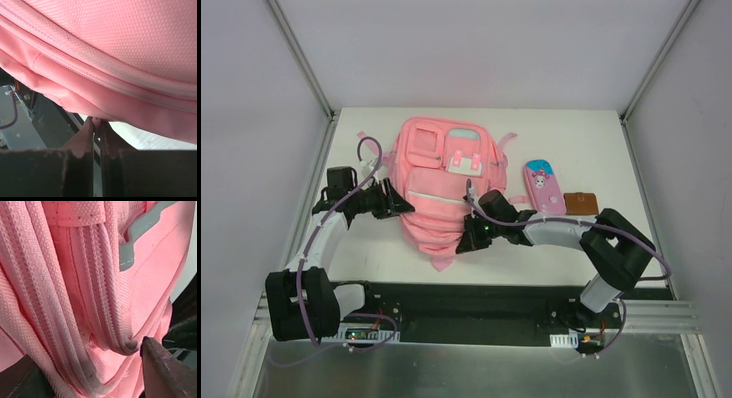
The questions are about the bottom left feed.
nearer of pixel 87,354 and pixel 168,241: pixel 87,354
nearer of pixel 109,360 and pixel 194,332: pixel 109,360
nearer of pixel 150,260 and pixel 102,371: pixel 102,371
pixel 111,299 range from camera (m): 0.118
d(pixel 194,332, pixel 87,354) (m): 0.203
